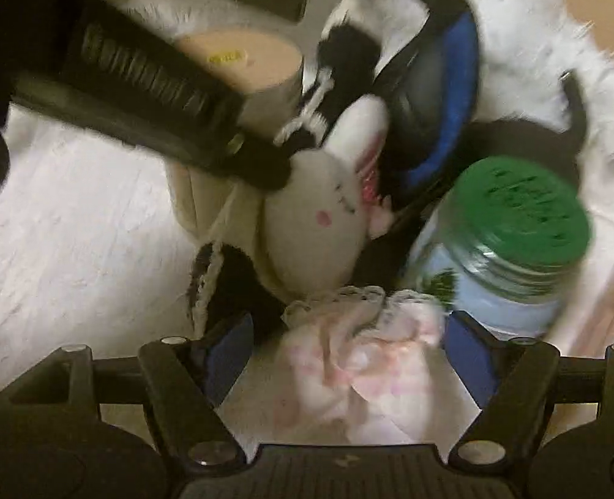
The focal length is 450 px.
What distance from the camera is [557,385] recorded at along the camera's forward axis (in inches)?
3.12

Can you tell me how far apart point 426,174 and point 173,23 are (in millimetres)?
277

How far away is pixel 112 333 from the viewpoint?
0.214 m

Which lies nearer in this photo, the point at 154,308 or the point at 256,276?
the point at 256,276

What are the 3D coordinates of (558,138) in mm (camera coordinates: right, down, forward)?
(146, -64, 232)

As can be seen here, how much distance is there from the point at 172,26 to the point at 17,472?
15.23 inches

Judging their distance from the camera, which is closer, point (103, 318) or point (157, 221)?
point (103, 318)

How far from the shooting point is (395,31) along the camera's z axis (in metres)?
0.285

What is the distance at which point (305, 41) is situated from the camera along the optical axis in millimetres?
309

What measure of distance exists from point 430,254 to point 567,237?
60 mm

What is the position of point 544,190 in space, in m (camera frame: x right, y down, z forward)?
(0.105, -0.025, 0.184)

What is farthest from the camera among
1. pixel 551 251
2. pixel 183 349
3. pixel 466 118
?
pixel 466 118

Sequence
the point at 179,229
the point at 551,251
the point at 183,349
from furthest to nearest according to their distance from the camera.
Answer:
the point at 179,229 > the point at 551,251 > the point at 183,349

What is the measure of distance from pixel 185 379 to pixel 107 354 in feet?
0.491

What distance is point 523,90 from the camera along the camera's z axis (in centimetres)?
26.1

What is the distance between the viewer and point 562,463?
0.167 feet

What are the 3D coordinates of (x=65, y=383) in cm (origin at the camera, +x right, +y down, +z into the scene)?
(-4.8, 2.7, 7.9)

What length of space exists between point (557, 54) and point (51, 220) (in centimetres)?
34.0

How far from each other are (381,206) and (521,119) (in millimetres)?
108

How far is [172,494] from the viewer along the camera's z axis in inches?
2.07

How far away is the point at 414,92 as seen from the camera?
0.204 metres

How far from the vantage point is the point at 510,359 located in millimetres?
93

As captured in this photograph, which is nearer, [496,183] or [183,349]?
[183,349]
